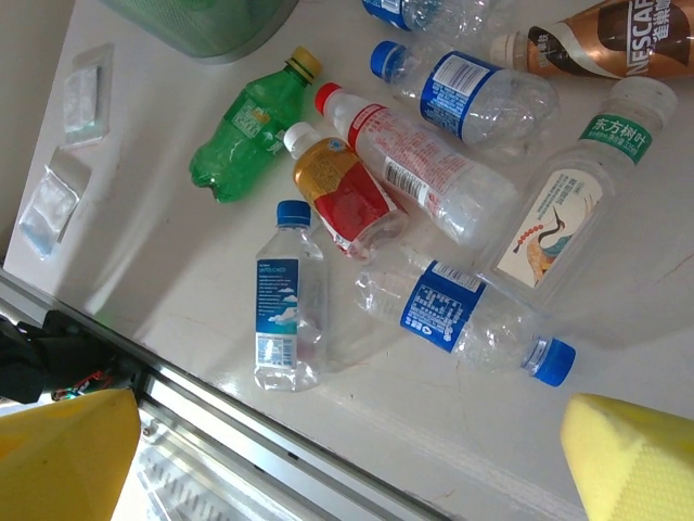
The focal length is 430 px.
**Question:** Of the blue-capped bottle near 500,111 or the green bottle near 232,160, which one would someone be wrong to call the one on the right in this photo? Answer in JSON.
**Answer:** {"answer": "the green bottle"}

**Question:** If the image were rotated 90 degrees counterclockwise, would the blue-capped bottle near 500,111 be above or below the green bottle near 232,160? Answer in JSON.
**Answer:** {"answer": "above"}

